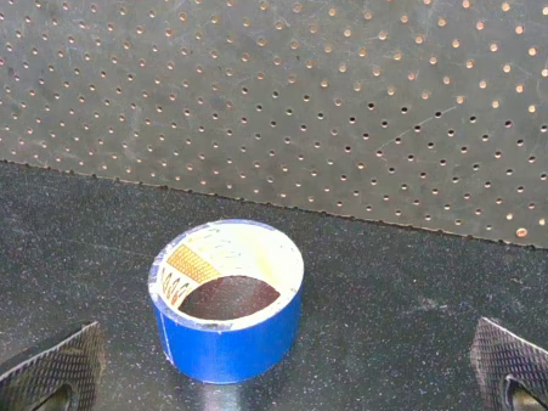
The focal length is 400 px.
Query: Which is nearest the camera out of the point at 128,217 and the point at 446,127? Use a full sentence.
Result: Of the point at 128,217 and the point at 446,127, the shallower in depth is the point at 446,127.
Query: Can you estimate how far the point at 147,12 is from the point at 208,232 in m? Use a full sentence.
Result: The point at 208,232 and the point at 147,12 are 0.185 meters apart.
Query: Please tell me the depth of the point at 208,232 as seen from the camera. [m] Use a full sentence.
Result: The photo places the point at 208,232 at a depth of 0.263 meters.
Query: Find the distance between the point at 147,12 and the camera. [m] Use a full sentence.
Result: Looking through the camera, the point at 147,12 is about 0.314 meters away.
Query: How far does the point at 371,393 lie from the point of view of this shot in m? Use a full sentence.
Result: From the lens, the point at 371,393 is about 0.222 meters away.
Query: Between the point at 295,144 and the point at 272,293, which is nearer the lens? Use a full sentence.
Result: The point at 272,293 and the point at 295,144 differ in depth, and the closer of them is the point at 272,293.
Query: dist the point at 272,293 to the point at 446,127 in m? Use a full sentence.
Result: The distance from the point at 272,293 to the point at 446,127 is 0.180 meters.
